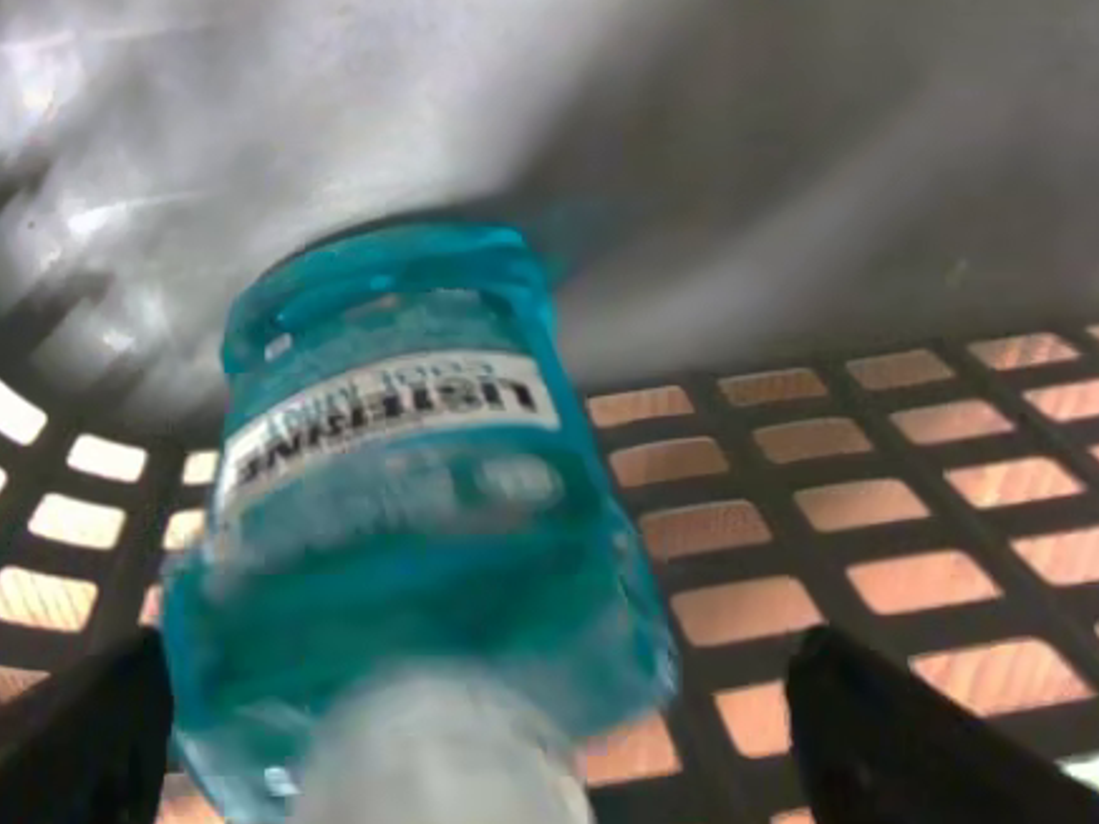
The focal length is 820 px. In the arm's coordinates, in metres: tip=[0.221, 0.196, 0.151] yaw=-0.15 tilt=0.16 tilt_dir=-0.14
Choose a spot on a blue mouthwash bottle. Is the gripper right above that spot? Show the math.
Blue mouthwash bottle: at (404, 469)
Where the gripper would land: (464, 674)
Error right in the image ≈ -0.004 m
Error up in the image ≈ 0.013 m
Image right, in the arm's axes = (cos(yaw), sin(yaw)) = (cos(-0.15), sin(-0.15)) = (0.989, -0.149)
Image up, in the arm's axes = (-sin(yaw), cos(yaw)) = (0.149, 0.989)
Move = error right * image right + error up * image up = -0.004 * (0.989, -0.149) + 0.013 * (0.149, 0.989) = (-0.002, 0.013) m
Target = tip + move = (0.221, 0.196) + (-0.002, 0.013) = (0.219, 0.209) m
Length of the move = sqrt((-0.002)^2 + 0.013^2) = 0.013 m
Lined up (within 0.02 m)? 0.013 < 0.02, so yes
